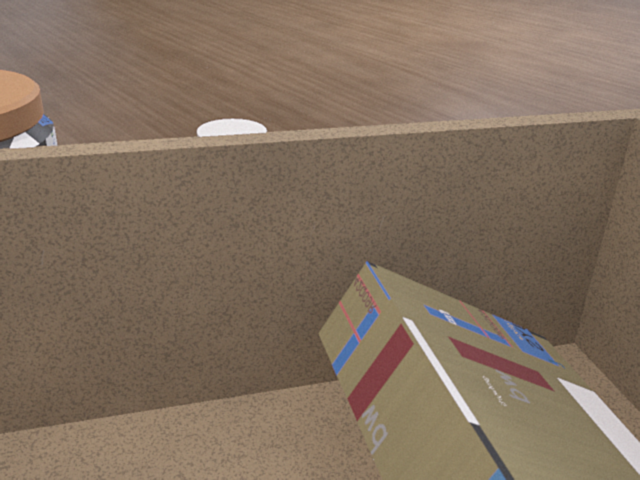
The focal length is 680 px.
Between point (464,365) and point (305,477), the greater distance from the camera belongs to point (305,477).
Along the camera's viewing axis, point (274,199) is 0.254 m out.
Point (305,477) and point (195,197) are 0.114 m apart.
